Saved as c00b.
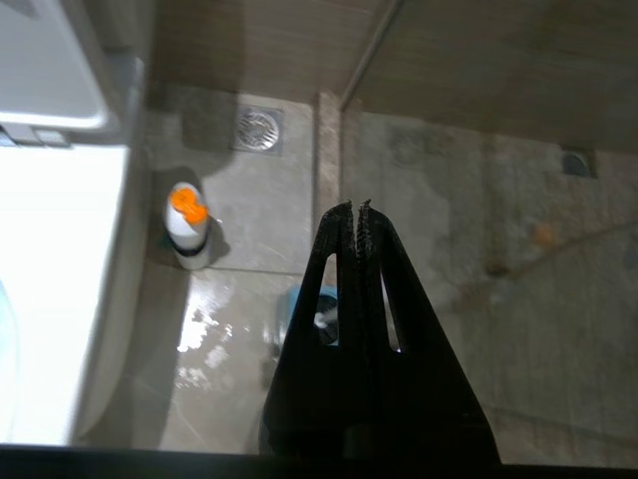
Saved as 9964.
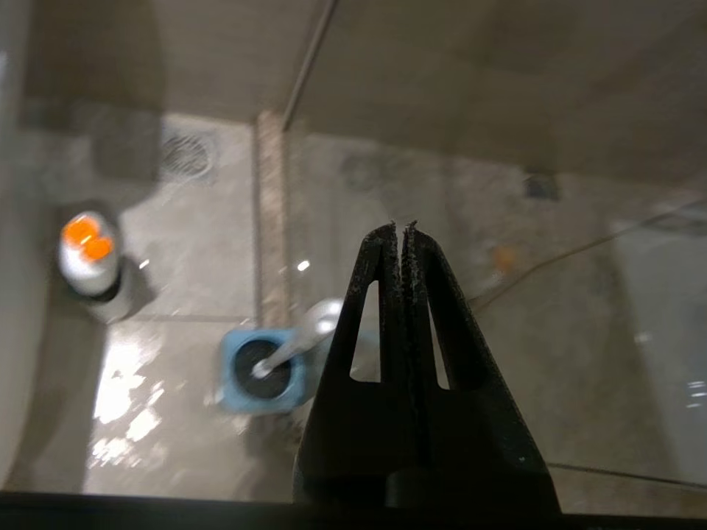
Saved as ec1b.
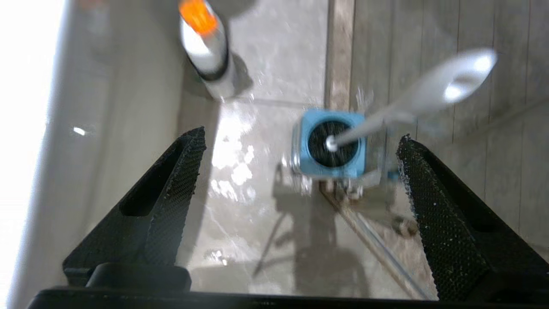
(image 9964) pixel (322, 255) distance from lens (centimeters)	84
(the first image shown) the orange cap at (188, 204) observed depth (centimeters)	52
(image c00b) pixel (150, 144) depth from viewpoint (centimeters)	80
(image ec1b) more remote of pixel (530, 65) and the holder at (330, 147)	pixel (530, 65)
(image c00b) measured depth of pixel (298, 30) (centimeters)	71
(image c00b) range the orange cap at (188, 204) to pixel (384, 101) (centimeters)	50
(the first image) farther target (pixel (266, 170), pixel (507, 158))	pixel (507, 158)
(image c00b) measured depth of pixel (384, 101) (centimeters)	86
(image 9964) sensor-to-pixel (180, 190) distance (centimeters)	80
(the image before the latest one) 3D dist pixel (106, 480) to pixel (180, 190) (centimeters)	45
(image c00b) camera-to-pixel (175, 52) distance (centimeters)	75
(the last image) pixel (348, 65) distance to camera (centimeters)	56
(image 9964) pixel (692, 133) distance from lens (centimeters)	98
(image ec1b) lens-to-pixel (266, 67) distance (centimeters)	59
